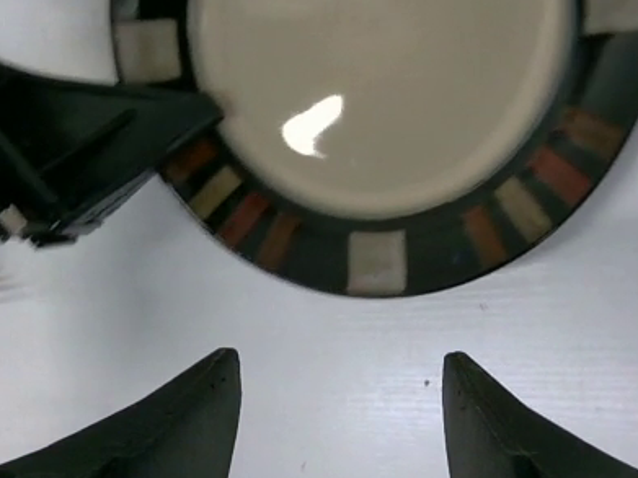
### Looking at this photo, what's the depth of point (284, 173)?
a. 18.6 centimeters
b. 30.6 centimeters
b

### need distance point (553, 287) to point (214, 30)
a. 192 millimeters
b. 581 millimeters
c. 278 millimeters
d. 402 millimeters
a

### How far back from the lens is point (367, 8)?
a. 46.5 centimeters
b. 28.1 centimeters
b

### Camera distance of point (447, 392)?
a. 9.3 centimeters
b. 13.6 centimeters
b

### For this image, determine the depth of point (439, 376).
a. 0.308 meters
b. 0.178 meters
a

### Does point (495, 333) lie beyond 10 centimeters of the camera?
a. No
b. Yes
b

